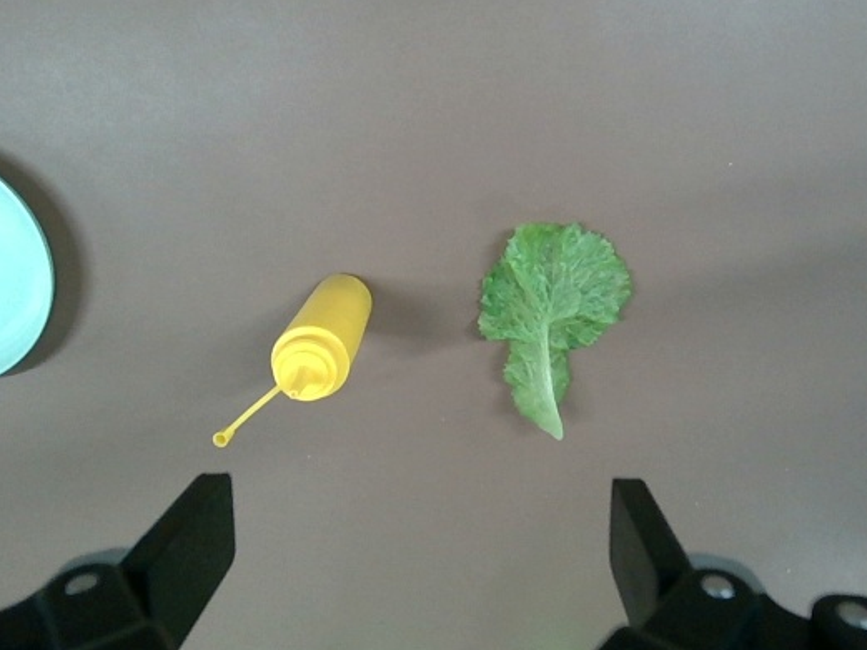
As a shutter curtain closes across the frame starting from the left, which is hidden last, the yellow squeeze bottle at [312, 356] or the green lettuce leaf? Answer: the green lettuce leaf
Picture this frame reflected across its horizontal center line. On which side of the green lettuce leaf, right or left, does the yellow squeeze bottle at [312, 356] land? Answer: left
